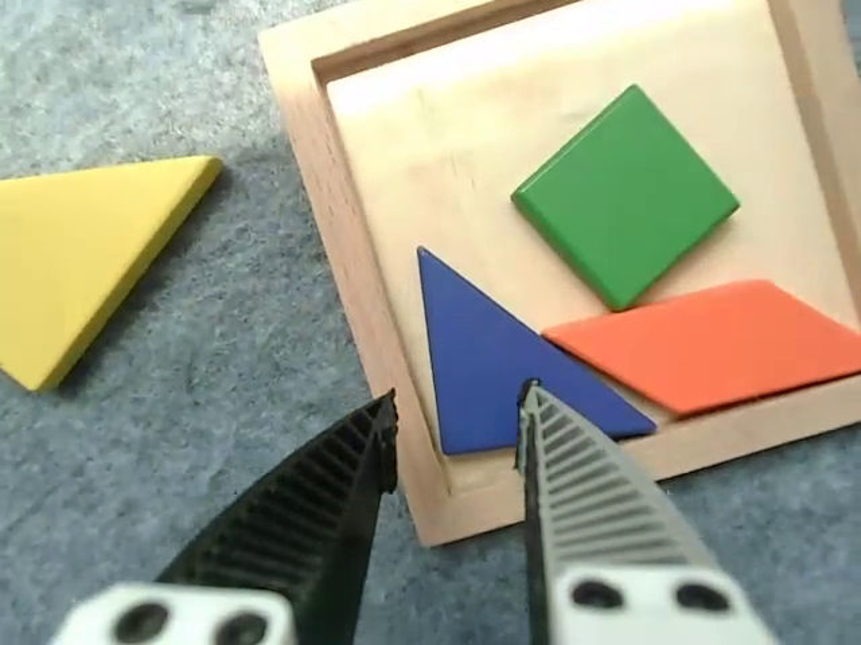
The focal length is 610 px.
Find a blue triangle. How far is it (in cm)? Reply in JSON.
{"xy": [486, 352], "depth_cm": 13.4}
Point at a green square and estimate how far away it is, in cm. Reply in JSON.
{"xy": [626, 198], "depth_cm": 13.0}
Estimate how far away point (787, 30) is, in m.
0.131
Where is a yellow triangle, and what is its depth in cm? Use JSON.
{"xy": [82, 231], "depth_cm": 13.4}
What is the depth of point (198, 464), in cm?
14.6
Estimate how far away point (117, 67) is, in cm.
14.2
